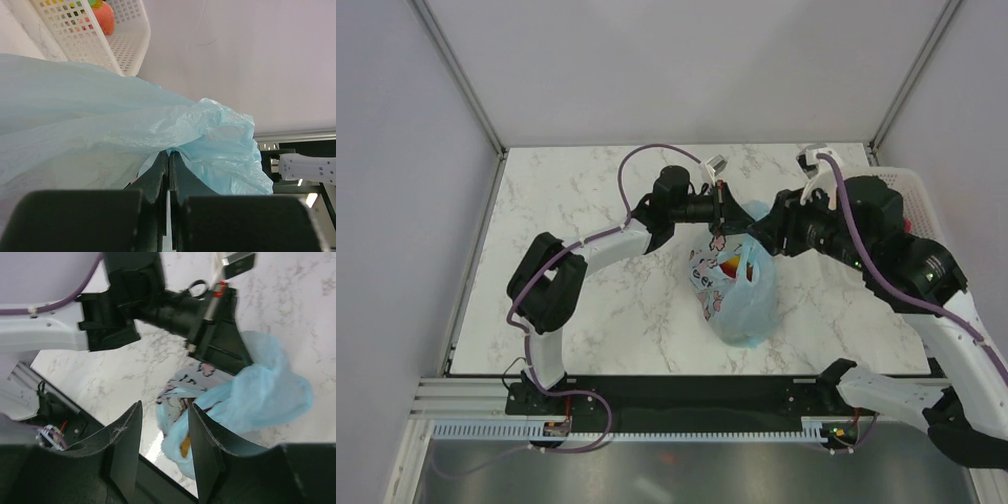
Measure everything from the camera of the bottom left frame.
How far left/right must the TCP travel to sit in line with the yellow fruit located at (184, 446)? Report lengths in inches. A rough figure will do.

Right: 1 in.

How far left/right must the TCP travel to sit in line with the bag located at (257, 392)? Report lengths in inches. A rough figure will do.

Right: 4 in.

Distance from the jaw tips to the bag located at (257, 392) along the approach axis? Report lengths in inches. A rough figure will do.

2 in.

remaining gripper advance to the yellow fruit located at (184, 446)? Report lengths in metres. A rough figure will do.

0.02 m.

